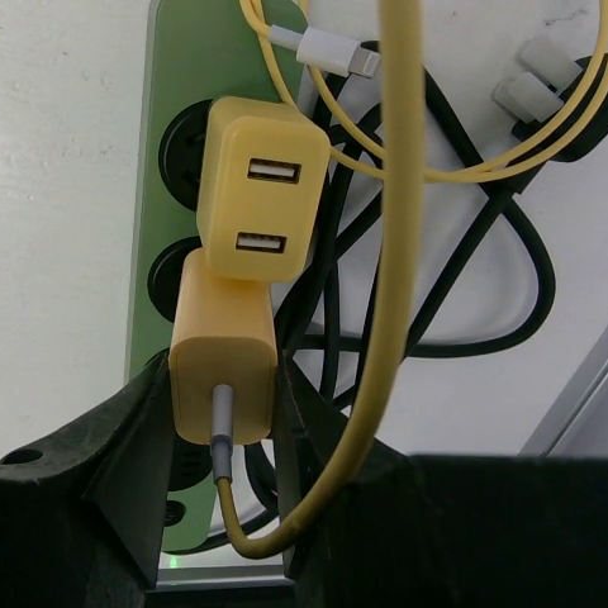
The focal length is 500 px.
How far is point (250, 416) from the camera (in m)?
0.136
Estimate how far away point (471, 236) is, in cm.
21.0
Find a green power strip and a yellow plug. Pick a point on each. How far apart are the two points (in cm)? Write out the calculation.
Green power strip: pixel (204, 56), depth ≈ 14.2 cm
Yellow plug: pixel (224, 345), depth ≈ 12.5 cm
Offset across the image ≈ 8.2 cm
Depth offset = 14.2 − 12.5 = 1.7 cm
Distance = √(offset across the image² + depth offset²) = √(8.2² + 1.7²) = 8.4 cm
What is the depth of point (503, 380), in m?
0.288
